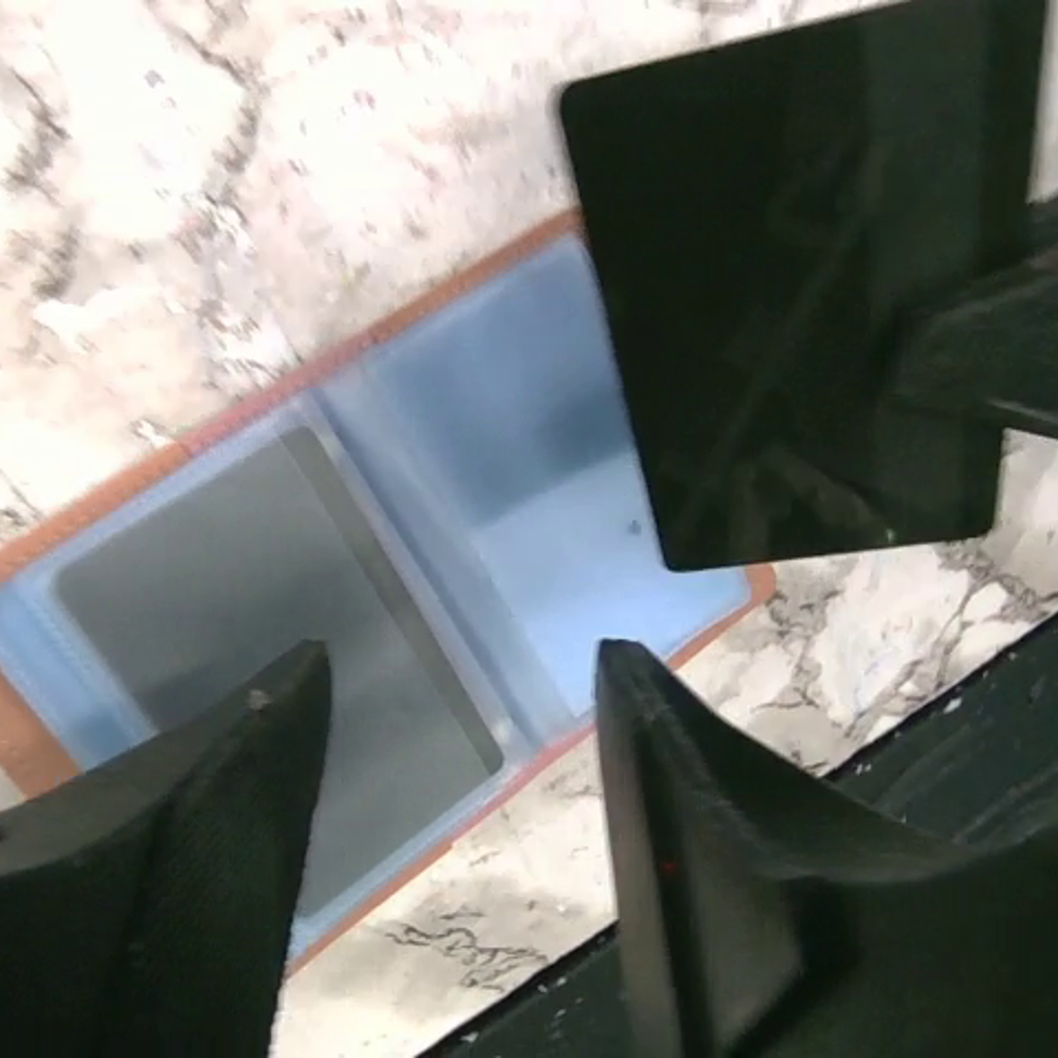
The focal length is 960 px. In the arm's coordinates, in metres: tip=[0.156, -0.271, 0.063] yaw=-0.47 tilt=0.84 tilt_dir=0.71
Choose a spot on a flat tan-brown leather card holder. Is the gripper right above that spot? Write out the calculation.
Flat tan-brown leather card holder: at (448, 532)
Where the gripper would land: (373, 605)
Offset right in the image ≈ 0.016 m
Offset up in the image ≈ 0.014 m
Image right, in the arm's axes = (cos(yaw), sin(yaw)) = (cos(-0.47), sin(-0.47)) = (0.892, -0.453)
Image up, in the arm's axes = (-sin(yaw), cos(yaw)) = (0.453, 0.892)
Move = offset right × image right + offset up × image up = 0.016 × (0.892, -0.453) + 0.014 × (0.453, 0.892) = (0.021, 0.005) m
Target = tip + move = (0.156, -0.271) + (0.021, 0.005) = (0.177, -0.266) m
Length of the move = √(0.021² + 0.005²) = 0.022 m
Lined up (within 0.02 m)? 0.022 ≥ 0.02, so no
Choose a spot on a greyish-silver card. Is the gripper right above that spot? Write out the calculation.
Greyish-silver card: at (252, 598)
Where the gripper would land: (373, 605)
Offset right in the image ≈ -0.024 m
Offset up in the image ≈ 0.003 m
Image right, in the arm's axes = (cos(yaw), sin(yaw)) = (cos(-0.47), sin(-0.47)) = (0.892, -0.453)
Image up, in the arm's axes = (-sin(yaw), cos(yaw)) = (0.453, 0.892)
Move = offset right × image right + offset up × image up = -0.024 × (0.892, -0.453) + 0.003 × (0.453, 0.892) = (-0.020, 0.014) m
Target = tip + move = (0.156, -0.271) + (-0.020, 0.014) = (0.136, -0.257) m
Length of the move = √((-0.020)² + 0.014²) = 0.024 m
Lined up (within 0.02 m)? 0.024 ≥ 0.02, so no
